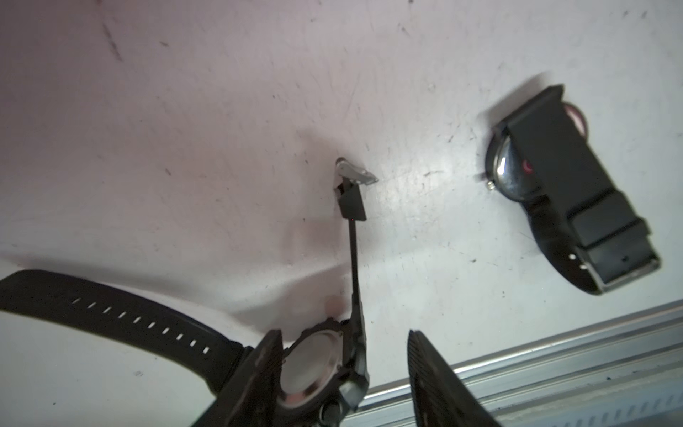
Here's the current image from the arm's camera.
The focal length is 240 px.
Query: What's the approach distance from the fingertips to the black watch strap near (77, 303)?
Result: 0.5 in
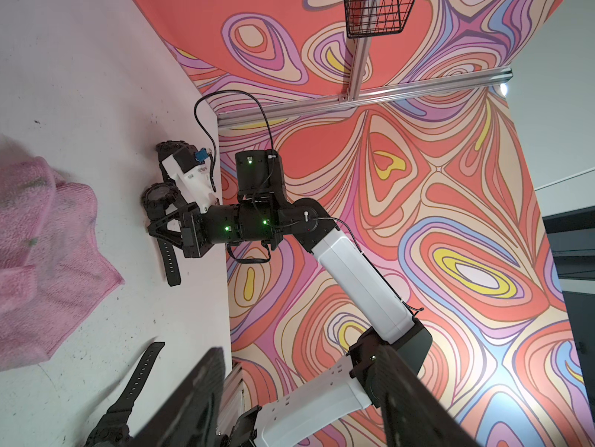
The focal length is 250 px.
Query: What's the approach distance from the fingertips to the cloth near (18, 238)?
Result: 4.4 in
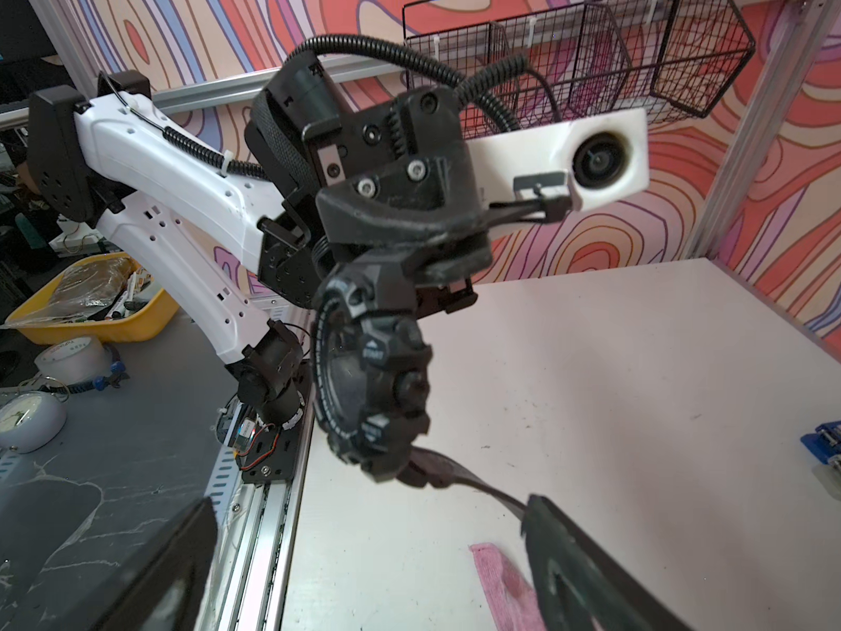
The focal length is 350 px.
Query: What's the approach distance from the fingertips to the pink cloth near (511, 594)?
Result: 5.2 in
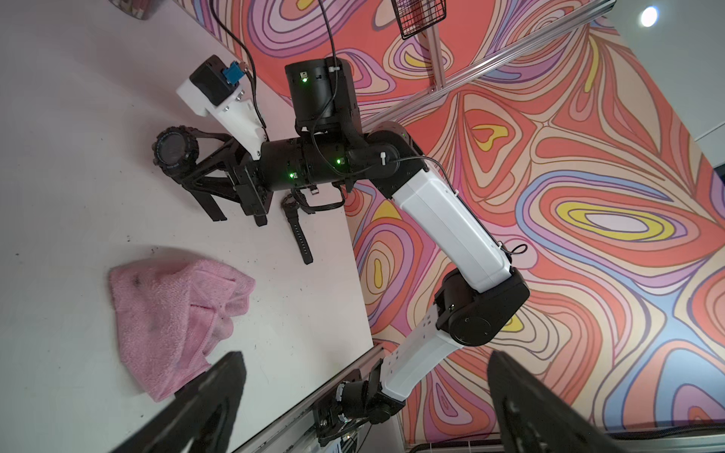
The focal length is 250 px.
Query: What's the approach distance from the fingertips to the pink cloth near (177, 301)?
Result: 5.6 in
